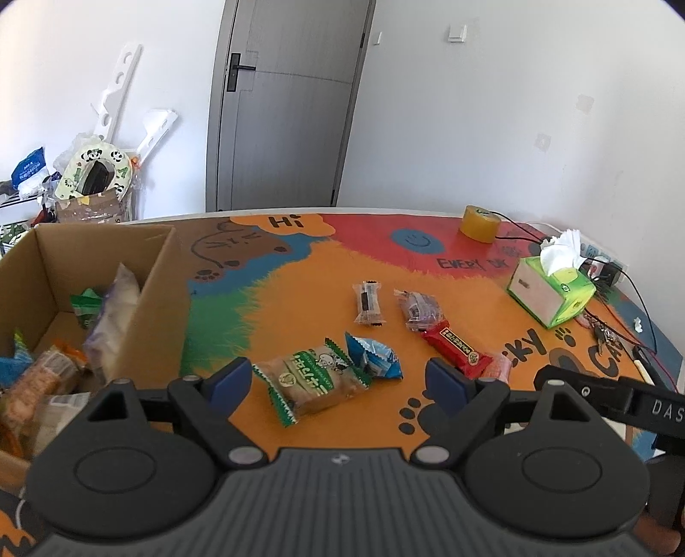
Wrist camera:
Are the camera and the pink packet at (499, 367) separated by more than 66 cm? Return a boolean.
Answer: false
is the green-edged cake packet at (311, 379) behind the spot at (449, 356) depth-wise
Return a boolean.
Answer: false
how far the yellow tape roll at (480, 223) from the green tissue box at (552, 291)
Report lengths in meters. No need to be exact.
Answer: 0.25
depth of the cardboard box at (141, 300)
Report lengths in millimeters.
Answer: 153
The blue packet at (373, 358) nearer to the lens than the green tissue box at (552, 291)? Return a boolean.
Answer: true
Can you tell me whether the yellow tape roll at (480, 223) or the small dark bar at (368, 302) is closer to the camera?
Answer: small dark bar
